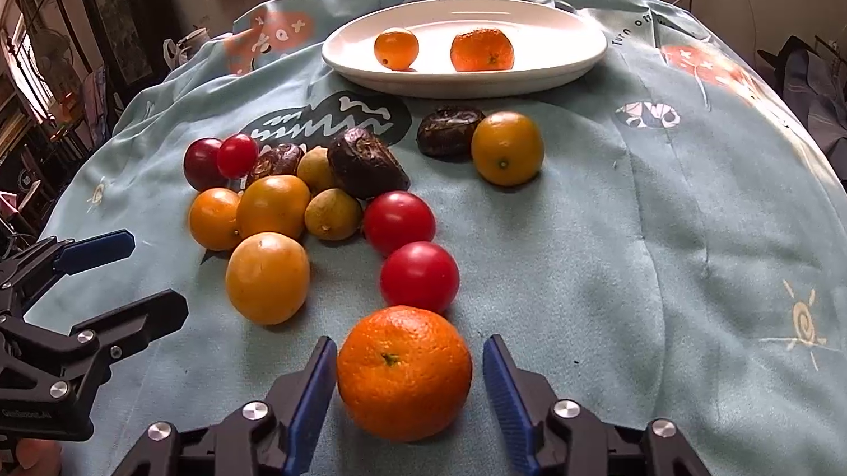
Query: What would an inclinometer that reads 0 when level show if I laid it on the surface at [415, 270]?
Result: roughly 16 deg
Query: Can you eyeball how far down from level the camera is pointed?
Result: roughly 51 deg
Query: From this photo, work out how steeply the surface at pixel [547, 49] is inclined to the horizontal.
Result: roughly 4 deg
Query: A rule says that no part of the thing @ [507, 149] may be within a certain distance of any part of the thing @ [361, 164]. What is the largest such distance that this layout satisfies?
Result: roughly 1.3 inches
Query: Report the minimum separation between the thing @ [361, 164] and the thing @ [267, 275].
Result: roughly 1.4 inches
